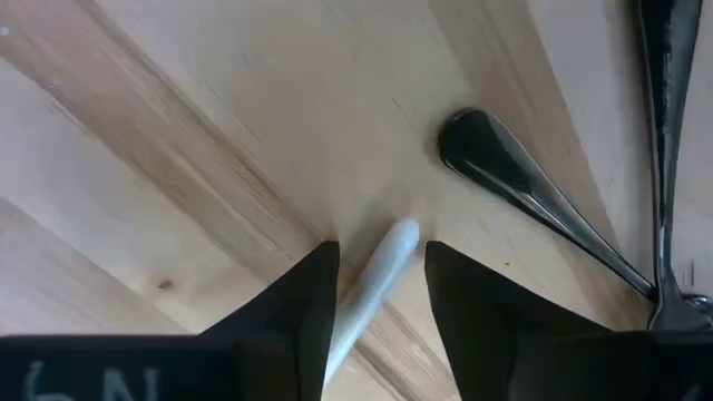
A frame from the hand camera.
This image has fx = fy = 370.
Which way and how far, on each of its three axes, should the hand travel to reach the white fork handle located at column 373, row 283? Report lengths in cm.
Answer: 0.5 centimeters left; 0.4 centimeters down; 0.5 centimeters back
